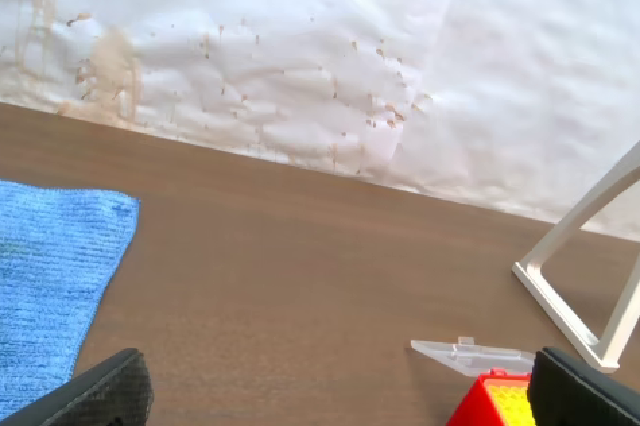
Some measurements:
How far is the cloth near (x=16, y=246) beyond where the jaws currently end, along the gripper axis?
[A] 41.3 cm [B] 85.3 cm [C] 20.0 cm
C

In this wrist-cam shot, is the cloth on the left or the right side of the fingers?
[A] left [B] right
A

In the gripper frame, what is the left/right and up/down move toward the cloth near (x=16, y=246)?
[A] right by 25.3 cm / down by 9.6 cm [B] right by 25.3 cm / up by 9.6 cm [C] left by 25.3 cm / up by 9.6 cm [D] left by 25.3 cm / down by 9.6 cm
D

